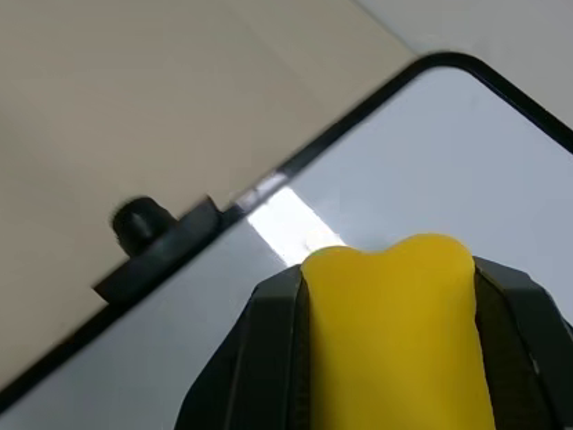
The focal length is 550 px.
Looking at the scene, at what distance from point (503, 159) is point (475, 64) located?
0.092 ft

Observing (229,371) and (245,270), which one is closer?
(229,371)

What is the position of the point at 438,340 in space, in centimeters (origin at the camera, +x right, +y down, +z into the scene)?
(2.5, 2.1, 8.8)

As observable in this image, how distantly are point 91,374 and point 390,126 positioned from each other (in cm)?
8.9

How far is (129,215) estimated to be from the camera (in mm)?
128

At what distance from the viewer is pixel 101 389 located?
0.385ft

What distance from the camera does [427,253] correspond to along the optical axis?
96 mm

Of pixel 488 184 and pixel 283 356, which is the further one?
pixel 488 184

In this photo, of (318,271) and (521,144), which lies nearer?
(318,271)

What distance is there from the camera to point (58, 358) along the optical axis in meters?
0.12

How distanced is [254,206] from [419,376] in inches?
2.38

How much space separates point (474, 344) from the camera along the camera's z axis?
0.09 meters

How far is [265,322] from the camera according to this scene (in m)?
0.08

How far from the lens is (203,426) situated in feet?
0.21

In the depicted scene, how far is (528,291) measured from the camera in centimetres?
8.0

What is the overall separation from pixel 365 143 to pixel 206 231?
0.143 ft

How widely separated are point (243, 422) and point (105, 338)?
2.73 inches

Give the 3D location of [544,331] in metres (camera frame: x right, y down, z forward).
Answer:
(0.035, 0.016, 0.071)

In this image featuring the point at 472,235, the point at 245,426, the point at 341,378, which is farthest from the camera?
the point at 472,235

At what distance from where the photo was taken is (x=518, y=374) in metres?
0.07

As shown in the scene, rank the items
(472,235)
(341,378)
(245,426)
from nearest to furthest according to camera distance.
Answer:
1. (245,426)
2. (341,378)
3. (472,235)

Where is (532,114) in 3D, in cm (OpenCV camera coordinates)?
(6.0, -2.5, 12.8)

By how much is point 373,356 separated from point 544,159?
2.73 inches
